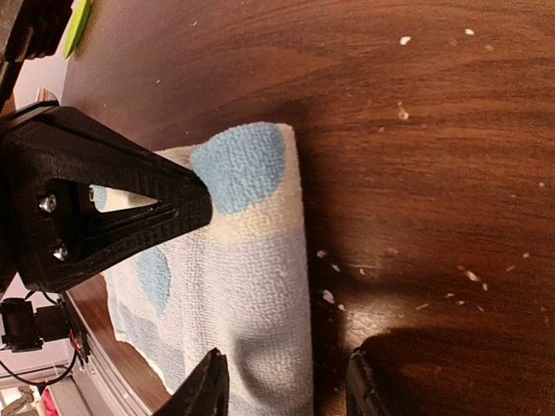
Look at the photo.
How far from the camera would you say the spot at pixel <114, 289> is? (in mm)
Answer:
Approximately 195 mm.
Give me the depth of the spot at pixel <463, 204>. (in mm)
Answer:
Approximately 72 mm.
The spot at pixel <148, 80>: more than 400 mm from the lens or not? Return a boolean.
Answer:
False
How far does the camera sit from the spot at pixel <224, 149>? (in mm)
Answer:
Approximately 94 mm.
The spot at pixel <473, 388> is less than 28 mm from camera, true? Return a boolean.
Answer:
False
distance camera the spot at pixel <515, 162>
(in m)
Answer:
Approximately 0.062 m.
